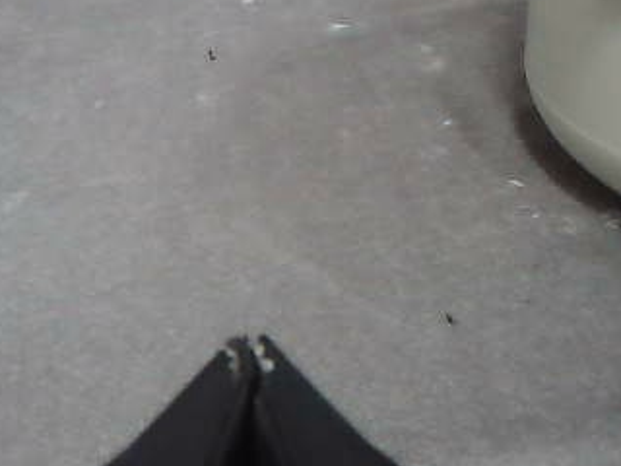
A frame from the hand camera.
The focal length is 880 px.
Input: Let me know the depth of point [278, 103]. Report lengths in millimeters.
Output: 454
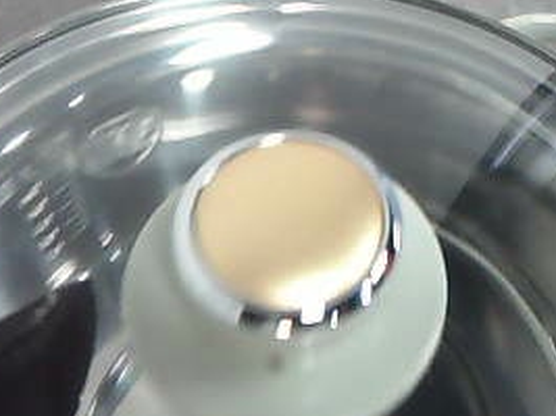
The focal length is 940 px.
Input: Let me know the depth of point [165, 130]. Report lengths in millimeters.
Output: 304
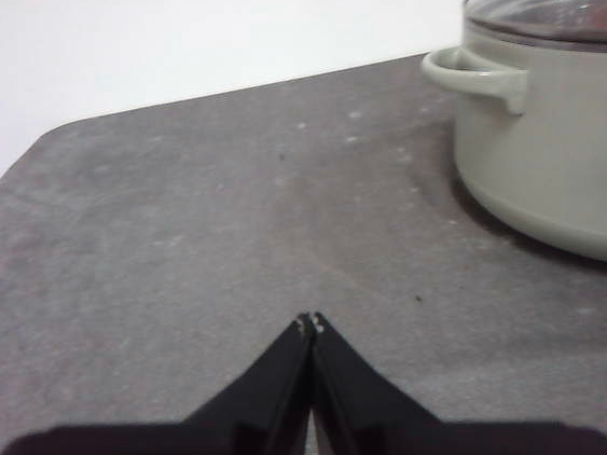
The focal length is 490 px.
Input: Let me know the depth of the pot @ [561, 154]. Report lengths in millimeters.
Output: 265
